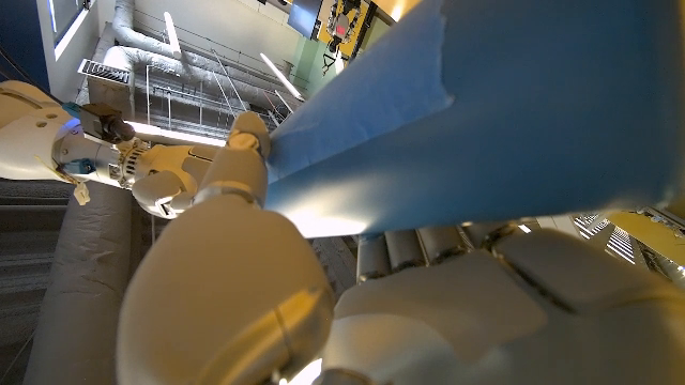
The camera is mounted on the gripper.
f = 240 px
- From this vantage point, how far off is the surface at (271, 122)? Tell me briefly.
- It's about 6.48 m away.
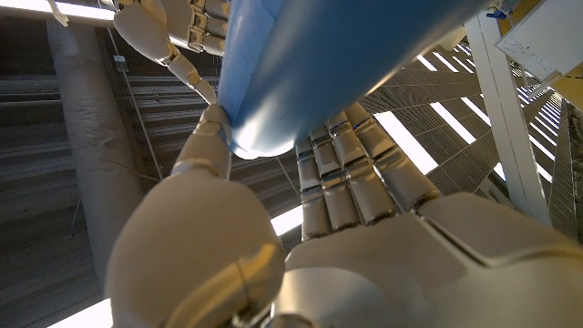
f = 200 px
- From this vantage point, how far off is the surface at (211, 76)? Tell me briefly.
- It's about 4.40 m away.
